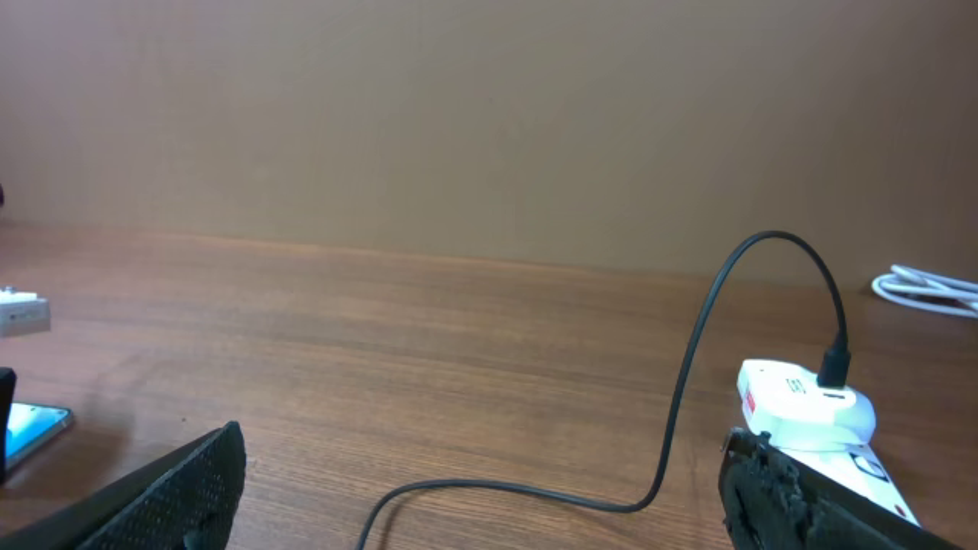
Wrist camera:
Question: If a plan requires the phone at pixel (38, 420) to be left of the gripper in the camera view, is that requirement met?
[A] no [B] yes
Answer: B

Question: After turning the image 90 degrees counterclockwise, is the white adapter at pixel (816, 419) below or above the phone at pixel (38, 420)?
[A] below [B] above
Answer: B

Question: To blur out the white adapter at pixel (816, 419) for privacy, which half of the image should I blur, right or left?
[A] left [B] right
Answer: B

